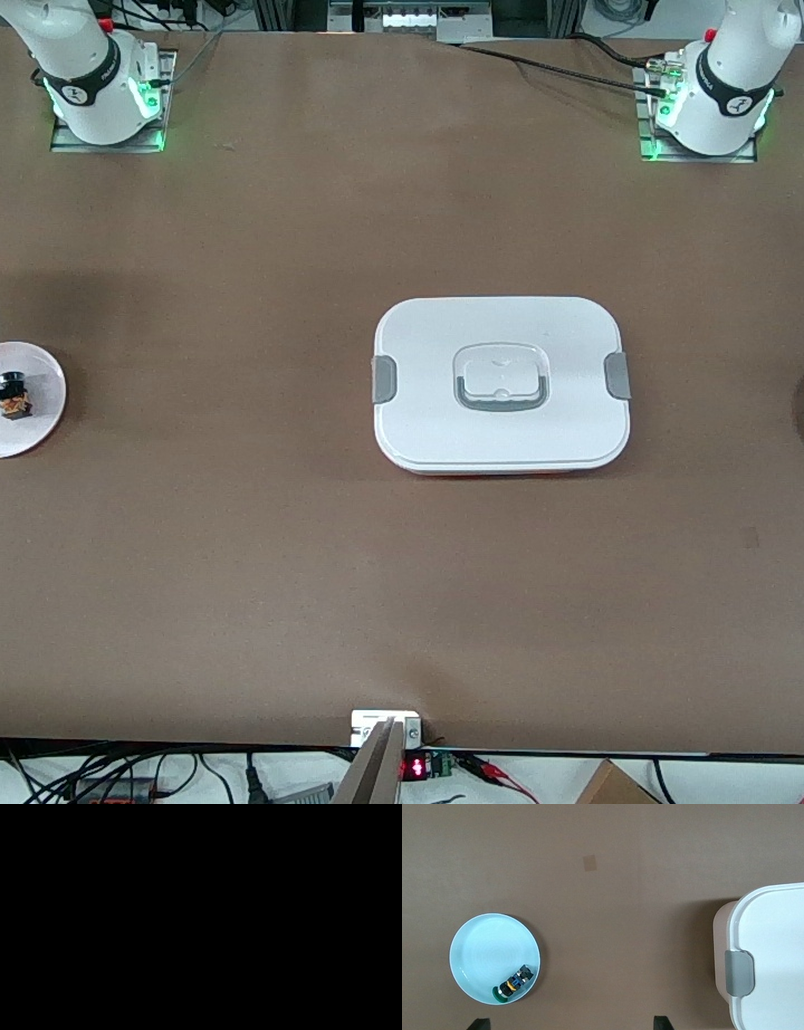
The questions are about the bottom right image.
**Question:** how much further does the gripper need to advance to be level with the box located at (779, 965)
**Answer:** 9 in more.

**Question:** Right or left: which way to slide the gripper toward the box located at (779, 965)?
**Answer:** Right, judging by the image.

